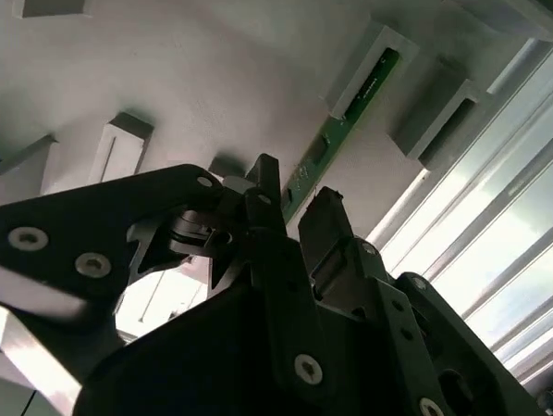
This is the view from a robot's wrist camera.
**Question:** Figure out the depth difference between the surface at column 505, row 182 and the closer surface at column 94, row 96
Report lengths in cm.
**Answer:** Approx. 3.0 centimeters.

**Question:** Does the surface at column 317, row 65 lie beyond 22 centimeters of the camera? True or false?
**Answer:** False.

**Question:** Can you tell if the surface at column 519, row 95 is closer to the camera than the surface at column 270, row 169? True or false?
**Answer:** False.

